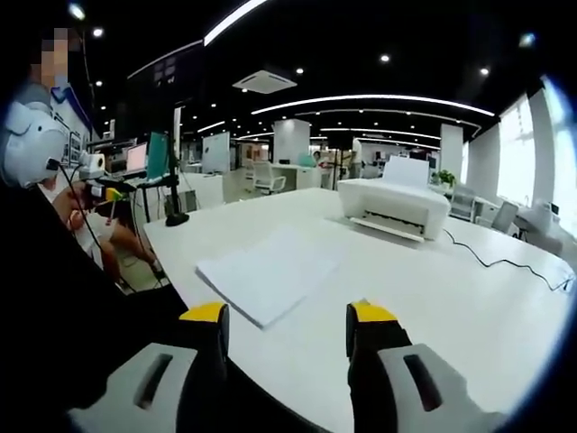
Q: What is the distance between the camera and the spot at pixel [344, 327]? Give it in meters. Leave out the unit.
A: 0.24
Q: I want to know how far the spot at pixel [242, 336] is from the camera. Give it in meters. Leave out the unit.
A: 0.22
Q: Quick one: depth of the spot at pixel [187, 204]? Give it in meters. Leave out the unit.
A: 2.09
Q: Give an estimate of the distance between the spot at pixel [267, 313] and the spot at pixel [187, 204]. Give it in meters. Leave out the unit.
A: 2.20
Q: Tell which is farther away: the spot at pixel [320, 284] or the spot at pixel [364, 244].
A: spot at pixel [364, 244]
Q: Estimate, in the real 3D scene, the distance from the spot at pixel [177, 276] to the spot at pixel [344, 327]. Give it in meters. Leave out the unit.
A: 0.33
